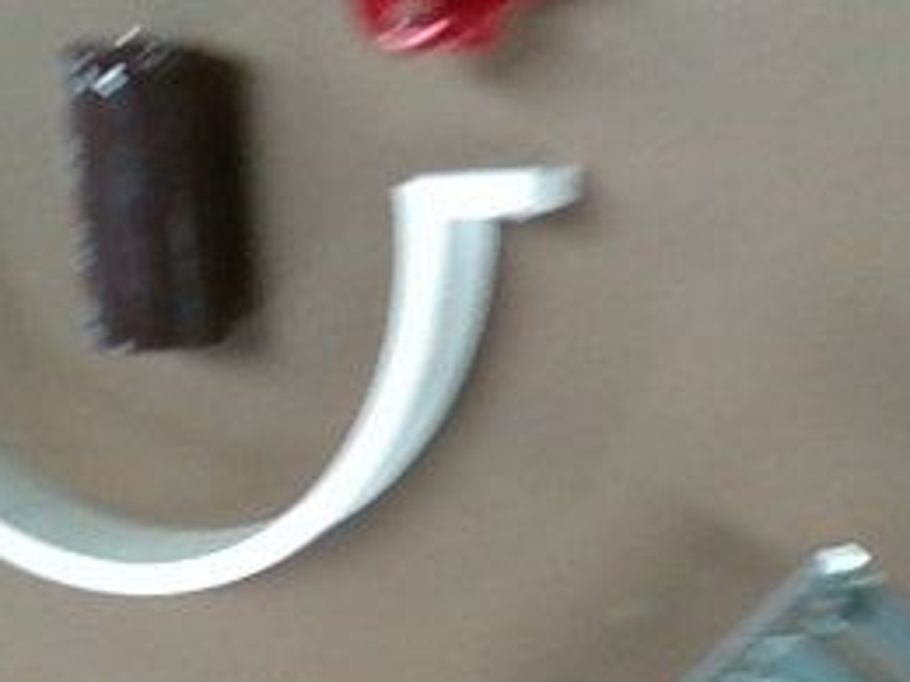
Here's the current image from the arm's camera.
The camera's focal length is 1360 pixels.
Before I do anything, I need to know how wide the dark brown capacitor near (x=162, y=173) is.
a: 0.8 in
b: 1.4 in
b: 1.4 in
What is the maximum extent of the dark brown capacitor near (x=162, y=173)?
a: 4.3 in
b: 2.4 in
b: 2.4 in
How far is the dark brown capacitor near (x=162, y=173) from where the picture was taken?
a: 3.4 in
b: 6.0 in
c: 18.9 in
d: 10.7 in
d: 10.7 in
